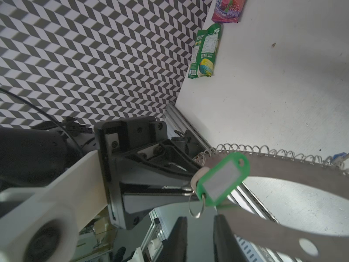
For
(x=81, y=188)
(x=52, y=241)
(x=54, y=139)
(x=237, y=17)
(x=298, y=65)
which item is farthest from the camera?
(x=237, y=17)

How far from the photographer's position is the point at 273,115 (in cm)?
32.8

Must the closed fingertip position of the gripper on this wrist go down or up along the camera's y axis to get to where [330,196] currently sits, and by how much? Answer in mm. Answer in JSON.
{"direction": "down", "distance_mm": 62}

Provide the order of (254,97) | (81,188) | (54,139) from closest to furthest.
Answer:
(81,188)
(54,139)
(254,97)

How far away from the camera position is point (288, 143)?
0.297 metres

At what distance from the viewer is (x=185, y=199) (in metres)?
0.117

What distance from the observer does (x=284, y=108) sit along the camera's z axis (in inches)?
12.17

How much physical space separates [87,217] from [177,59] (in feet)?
1.990

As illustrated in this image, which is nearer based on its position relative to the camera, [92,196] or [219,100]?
[92,196]

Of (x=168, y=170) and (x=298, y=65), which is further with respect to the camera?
(x=298, y=65)

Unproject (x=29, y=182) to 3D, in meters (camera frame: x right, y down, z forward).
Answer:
(-0.136, 0.047, 0.158)

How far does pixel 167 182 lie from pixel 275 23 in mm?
439

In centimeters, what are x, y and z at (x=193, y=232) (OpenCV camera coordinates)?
(7.6, 35.9, 53.3)

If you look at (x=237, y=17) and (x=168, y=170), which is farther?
(x=237, y=17)

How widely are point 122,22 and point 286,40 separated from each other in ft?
1.516

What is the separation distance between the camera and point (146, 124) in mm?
166

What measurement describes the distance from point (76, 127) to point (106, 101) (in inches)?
15.28

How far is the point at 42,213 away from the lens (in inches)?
3.34

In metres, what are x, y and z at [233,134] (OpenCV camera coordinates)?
(0.178, 0.010, 0.415)

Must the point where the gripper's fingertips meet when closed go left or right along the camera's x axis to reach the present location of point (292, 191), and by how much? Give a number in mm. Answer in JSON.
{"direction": "right", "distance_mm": 247}

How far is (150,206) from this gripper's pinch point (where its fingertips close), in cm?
5.0

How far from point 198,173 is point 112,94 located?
22.21 inches

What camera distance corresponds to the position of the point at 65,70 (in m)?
0.497

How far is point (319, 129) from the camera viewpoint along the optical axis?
255 mm

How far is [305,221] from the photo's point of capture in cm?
26.4

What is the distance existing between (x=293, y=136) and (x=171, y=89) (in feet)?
1.671

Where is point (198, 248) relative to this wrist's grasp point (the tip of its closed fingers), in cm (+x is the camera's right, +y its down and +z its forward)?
(7.6, 34.7, 41.9)
